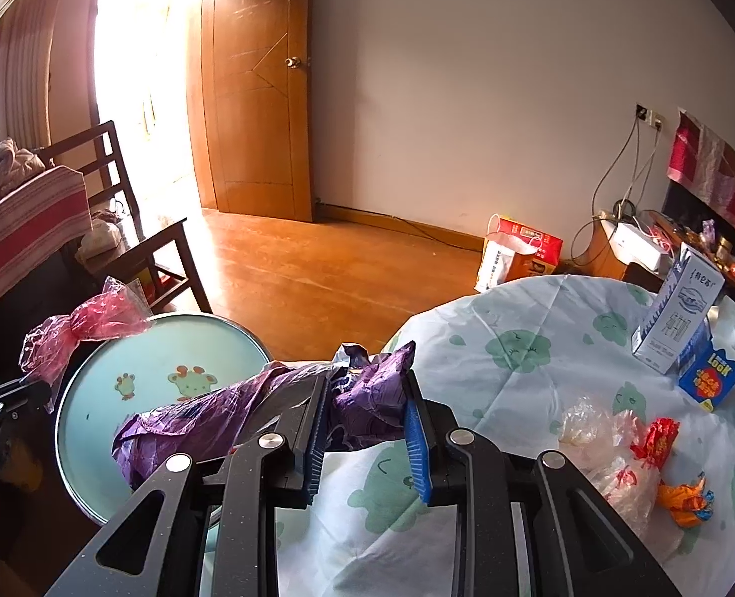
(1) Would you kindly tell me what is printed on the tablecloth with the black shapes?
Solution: The shapes are green, not black
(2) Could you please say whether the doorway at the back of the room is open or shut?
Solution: It is open
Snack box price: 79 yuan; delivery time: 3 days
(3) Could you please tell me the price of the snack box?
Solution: 79 yuan
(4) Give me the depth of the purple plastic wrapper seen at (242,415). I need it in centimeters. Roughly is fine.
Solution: 10 cm
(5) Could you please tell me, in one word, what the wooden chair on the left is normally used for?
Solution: Sitting
